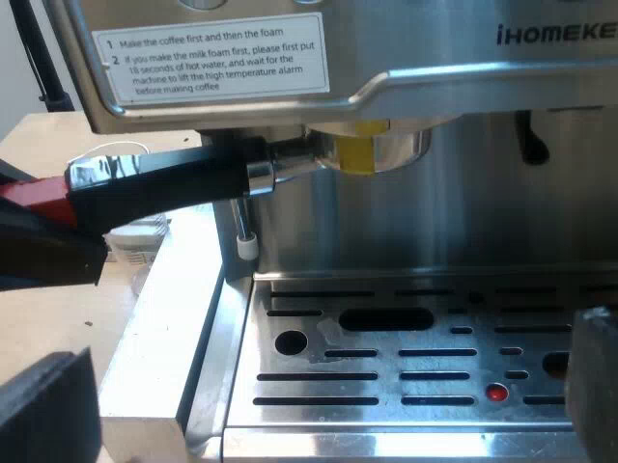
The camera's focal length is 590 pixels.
From the camera, how far is the holder near (372, 149)?
a) 47.2 centimeters
b) 24.2 centimeters
c) 12.3 centimeters
d) 92.4 centimeters
-> b)
I want the one farther from the camera, the surface at (437, 34) or the handle near (164, 183).
a) the surface at (437, 34)
b) the handle near (164, 183)
-> b)
How far away from the viewer does the surface at (296, 325) sit?
a) 53.2 centimeters
b) 119.8 centimeters
c) 79.8 centimeters
d) 35.4 centimeters
-> d)
Estimate the camera's range to the steam wand near (246, 242).
a) 69.9 centimeters
b) 36.1 centimeters
c) 18.6 centimeters
-> b)
